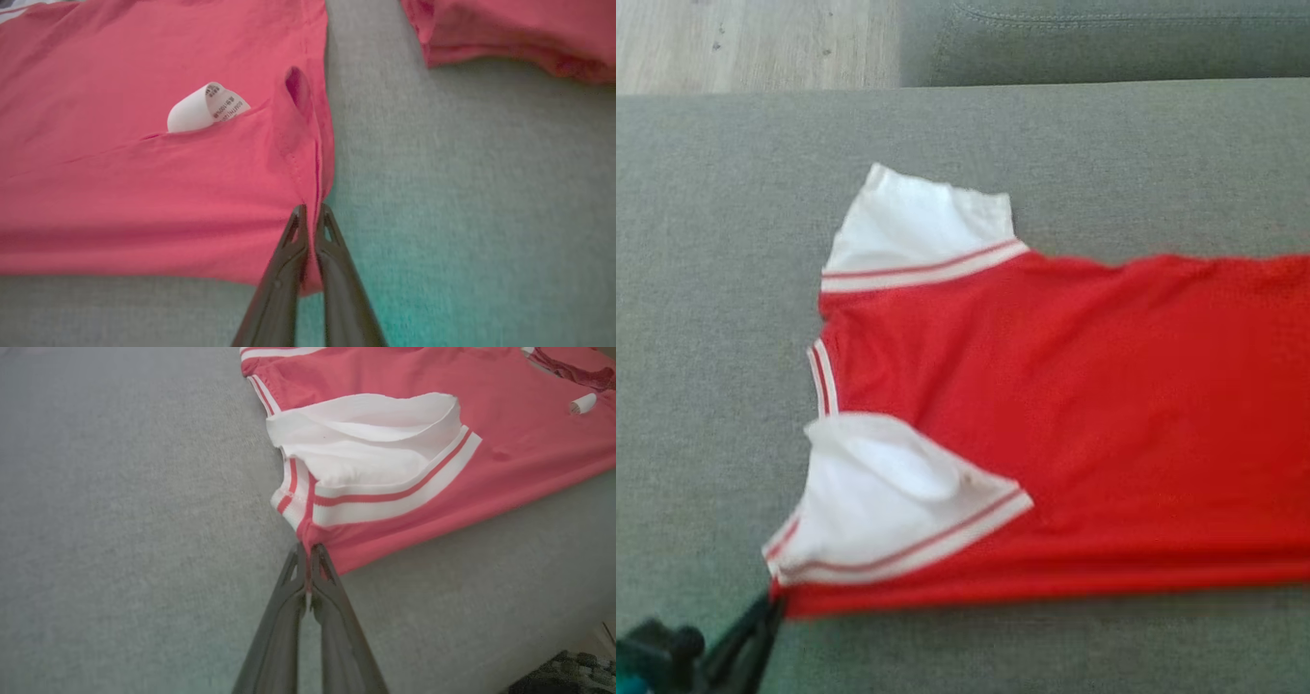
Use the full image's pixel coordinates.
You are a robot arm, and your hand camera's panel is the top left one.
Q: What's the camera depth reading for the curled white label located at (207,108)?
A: 11.7 cm
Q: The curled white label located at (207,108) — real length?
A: 3.9 cm
